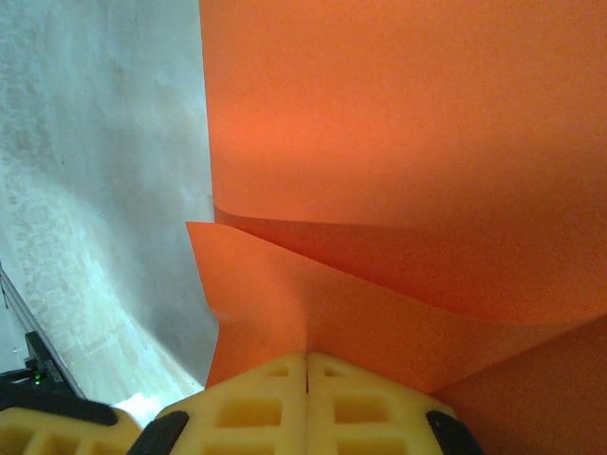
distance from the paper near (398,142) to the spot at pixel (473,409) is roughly 0.050 m
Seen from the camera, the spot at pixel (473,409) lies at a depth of 0.067 m.
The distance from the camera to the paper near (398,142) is 0.065 m.
